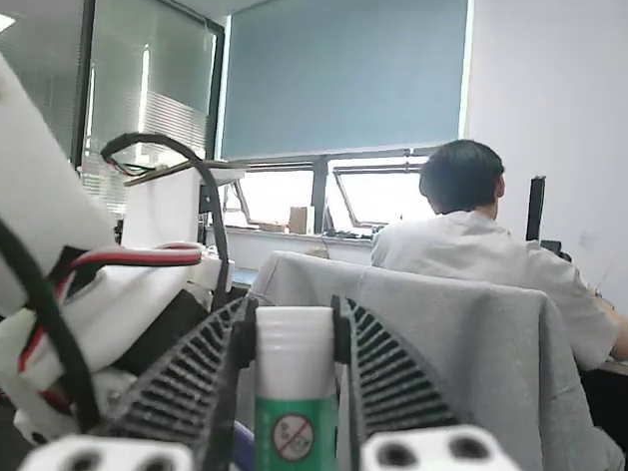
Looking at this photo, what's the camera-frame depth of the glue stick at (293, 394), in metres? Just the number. 0.11
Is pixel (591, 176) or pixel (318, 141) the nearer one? pixel (591, 176)
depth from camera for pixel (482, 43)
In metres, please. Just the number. 1.89
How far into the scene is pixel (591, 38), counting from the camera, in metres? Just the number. 1.65
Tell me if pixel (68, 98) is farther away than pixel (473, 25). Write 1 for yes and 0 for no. 1
